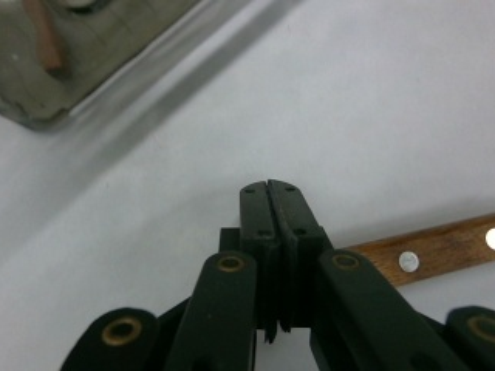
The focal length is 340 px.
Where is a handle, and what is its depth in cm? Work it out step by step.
Position in the image: (444, 249)
Edges: (433, 228), (444, 272)
Size in the image = sqrt((444 - 433)**2 + (272 - 228)**2) = 45 px
Physical size ~ 1.3 cm
Distance from the camera = focal length * physical size / size in the image = 340 * 1.3 / 45 = 9.8 cm
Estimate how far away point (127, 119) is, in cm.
11.6
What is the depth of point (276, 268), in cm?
7.2
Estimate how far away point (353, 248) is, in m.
0.106
